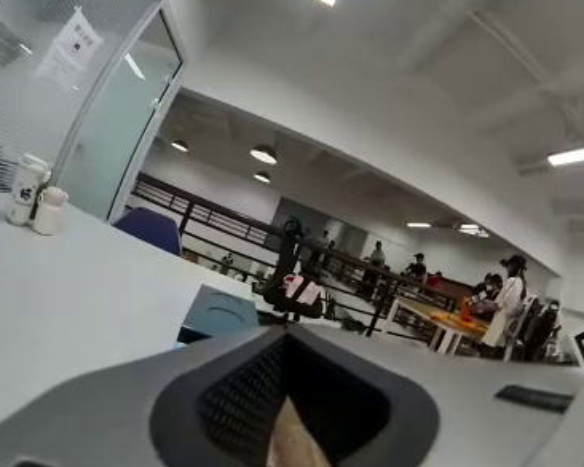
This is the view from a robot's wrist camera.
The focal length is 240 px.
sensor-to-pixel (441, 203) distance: 2.92 m
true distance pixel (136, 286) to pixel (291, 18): 3.20 m
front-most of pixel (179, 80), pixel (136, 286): Pixel (136, 286)
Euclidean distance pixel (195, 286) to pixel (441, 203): 3.23 m
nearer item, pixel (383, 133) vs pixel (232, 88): Pixel (232, 88)
